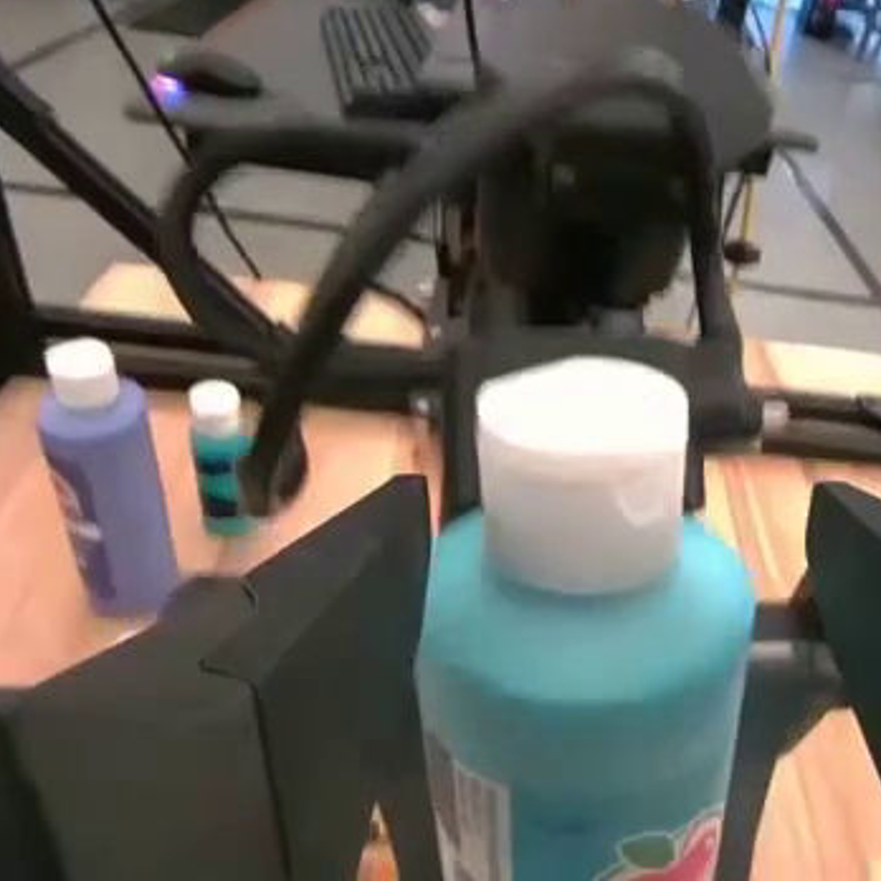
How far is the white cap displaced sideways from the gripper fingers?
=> left by 0.7 centimeters
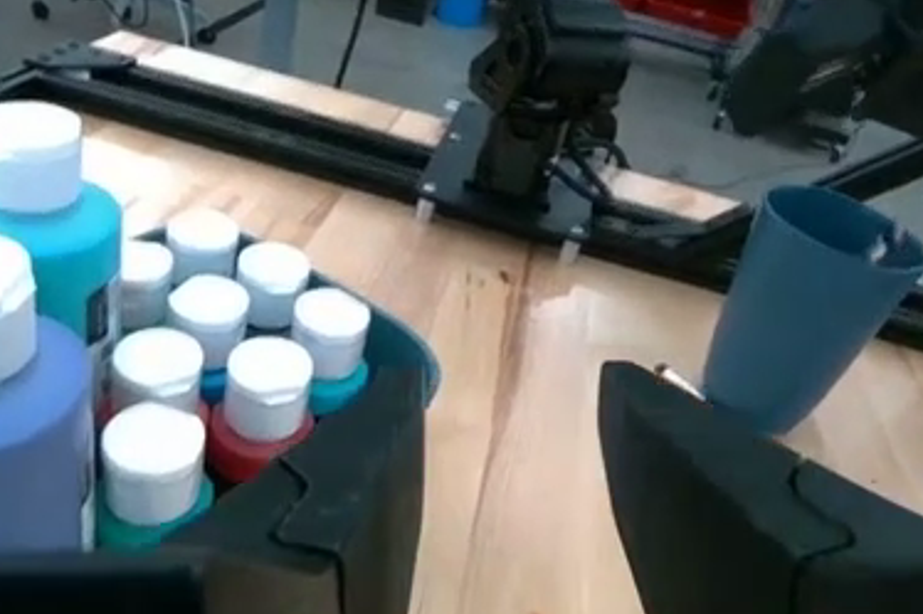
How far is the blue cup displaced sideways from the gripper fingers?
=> right by 17.0 centimeters
